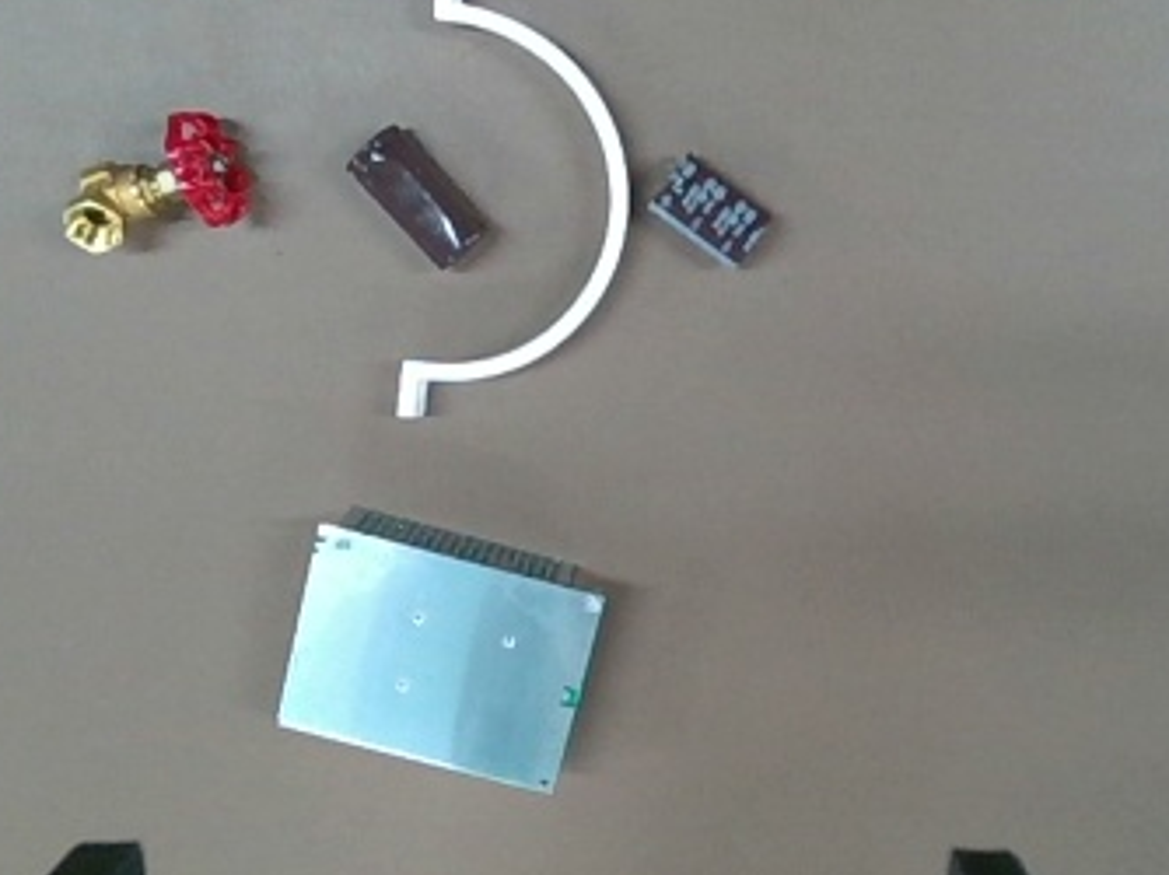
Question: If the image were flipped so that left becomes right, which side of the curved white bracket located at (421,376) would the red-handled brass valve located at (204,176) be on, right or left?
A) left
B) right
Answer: B

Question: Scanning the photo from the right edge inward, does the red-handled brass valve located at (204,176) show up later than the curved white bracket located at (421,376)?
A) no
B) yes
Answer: B

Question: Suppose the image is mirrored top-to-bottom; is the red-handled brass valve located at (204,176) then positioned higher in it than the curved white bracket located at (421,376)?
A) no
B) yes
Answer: A

